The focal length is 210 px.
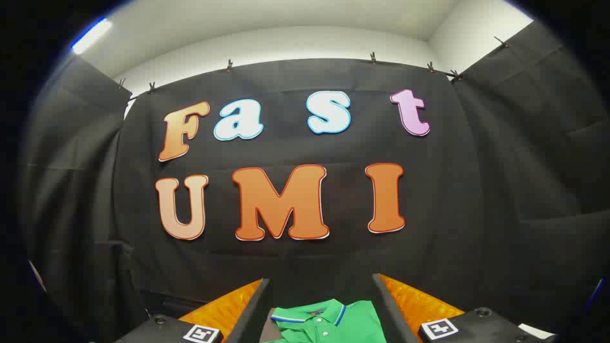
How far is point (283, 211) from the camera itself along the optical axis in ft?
2.632

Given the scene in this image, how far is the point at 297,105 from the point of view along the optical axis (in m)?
0.921

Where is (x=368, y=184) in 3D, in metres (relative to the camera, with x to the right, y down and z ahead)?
(0.249, 0.054, 0.799)

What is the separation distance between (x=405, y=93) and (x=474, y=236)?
85.5 centimetres

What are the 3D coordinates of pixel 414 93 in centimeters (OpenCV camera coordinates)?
(53.9, -47.7, 89.8)

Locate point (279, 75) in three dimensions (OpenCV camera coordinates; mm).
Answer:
(-136, -575, 980)

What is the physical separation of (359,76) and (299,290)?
116.9 centimetres

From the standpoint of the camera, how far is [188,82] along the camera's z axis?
1.048 metres

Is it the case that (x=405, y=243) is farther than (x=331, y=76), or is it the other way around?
(x=331, y=76)

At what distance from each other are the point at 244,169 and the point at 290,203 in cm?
25.9

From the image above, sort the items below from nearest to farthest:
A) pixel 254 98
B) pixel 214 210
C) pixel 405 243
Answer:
pixel 405 243
pixel 214 210
pixel 254 98

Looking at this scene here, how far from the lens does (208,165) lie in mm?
884

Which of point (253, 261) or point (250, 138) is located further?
point (250, 138)

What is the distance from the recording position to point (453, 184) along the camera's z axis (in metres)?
0.754

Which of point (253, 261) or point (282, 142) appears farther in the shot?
point (282, 142)

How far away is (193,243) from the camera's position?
798 mm

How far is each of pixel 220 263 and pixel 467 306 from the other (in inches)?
48.51

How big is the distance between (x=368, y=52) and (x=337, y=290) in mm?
1421

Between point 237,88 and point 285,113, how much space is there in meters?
0.341

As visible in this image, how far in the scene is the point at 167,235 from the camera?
0.816m

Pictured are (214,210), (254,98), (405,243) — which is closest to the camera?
(405,243)

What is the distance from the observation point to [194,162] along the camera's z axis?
2.936 ft

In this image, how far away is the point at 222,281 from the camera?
74.6 cm
